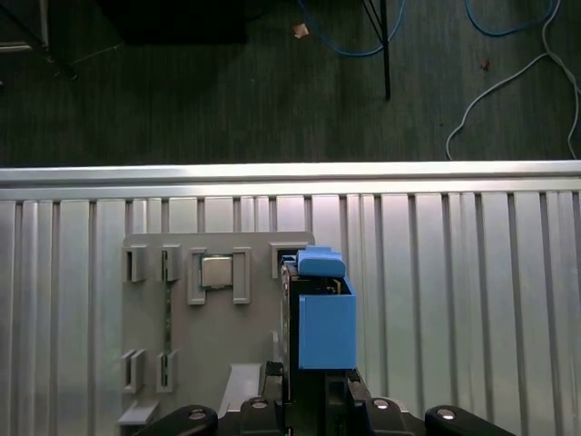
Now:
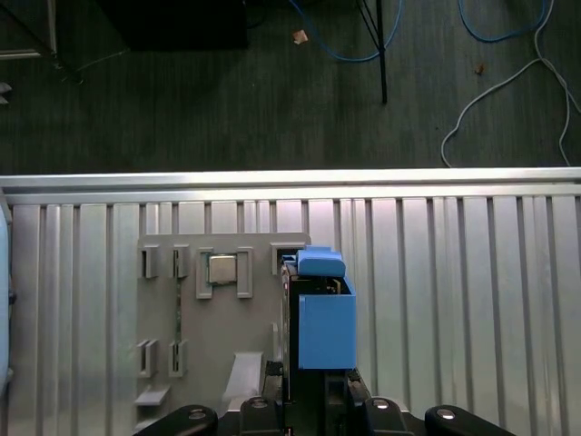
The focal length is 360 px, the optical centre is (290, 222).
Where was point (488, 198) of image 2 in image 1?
[509, 194]
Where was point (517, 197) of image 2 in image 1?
[541, 193]
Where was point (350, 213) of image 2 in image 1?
[358, 210]
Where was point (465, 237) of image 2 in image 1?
[483, 236]
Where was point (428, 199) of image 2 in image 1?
[443, 195]
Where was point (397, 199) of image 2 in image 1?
[409, 195]
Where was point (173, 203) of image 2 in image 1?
[163, 198]
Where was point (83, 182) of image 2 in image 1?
[63, 175]
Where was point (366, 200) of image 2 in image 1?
[375, 195]
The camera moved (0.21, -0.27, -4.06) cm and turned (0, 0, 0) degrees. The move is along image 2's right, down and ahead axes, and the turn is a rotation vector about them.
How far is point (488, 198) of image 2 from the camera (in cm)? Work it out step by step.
Same point in image 1: (509, 194)
Lens distortion: small
Without the rotation = (509, 194) rotated by (0, 0, 0) degrees = (509, 194)
Parallax in x = 509 - 488 = 21 px
Pixels from centre = 509 - 290 = 219 px
Depth = (focal length * move right - pixels from centre * move ahead) / parallax = (360 * 0.21 - 219 * (-4.06)) / 21 = (75.6 - (-889.14)) / 21 = 964.74 / 21 = 45.9 cm
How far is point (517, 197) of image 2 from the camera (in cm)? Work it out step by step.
Same point in image 1: (541, 193)
Lens distortion: small
Without the rotation = (541, 193) rotated by (0, 0, 0) degrees = (541, 193)
Parallax in x = 541 - 517 = 24 px
Pixels from centre = 541 - 290 = 251 px
Depth = (focal length * move right - pixels from centre * move ahead) / parallax = (360 * 0.21 - 251 * (-4.06)) / 24 = (75.6 - (-1019.06)) / 24 = 1094.66 / 24 = 45.6 cm
